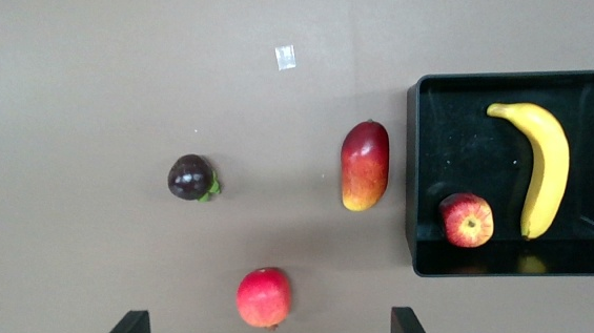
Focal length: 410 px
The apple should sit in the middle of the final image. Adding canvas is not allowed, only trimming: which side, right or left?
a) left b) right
a
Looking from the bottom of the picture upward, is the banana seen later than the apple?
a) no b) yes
b
